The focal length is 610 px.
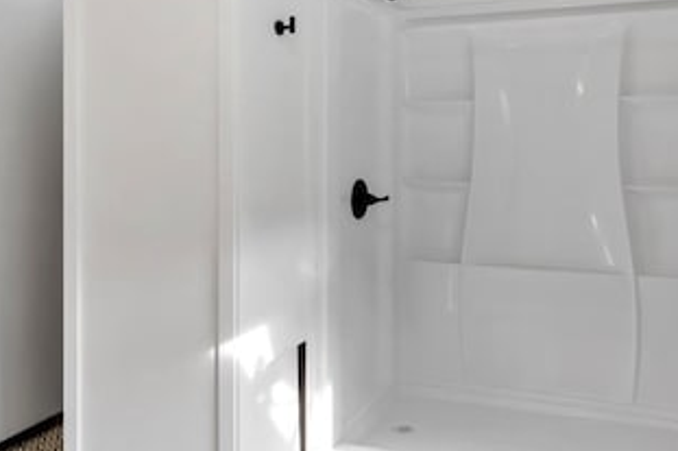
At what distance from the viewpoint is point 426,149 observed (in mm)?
2956

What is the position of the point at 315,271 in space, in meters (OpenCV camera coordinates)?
(-0.08, 0.16, 2.31)

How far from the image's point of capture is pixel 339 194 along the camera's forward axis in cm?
242

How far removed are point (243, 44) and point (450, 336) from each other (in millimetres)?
1808

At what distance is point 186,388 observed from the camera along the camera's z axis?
2.02 meters

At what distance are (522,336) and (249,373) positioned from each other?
1.43 metres

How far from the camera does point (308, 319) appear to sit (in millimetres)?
2310

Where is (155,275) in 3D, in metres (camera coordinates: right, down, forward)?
(-0.56, 0.14, 2.02)

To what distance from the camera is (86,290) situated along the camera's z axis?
6.97ft

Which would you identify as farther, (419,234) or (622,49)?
(419,234)

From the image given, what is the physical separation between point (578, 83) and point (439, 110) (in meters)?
0.68

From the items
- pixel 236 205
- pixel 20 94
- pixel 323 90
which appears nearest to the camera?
pixel 236 205

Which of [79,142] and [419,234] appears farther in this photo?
[419,234]

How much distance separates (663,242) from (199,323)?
6.47 feet

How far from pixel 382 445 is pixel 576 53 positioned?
1853 mm

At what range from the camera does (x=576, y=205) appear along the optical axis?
8.66 ft

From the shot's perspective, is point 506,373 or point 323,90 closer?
point 323,90

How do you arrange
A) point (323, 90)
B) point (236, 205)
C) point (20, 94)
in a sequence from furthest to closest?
point (20, 94) → point (323, 90) → point (236, 205)

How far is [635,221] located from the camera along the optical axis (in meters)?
2.62

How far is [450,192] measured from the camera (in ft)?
9.69

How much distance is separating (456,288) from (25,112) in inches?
82.3

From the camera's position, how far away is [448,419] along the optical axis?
276 centimetres

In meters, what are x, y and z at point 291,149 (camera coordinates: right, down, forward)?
(-0.16, -0.27, 2.12)
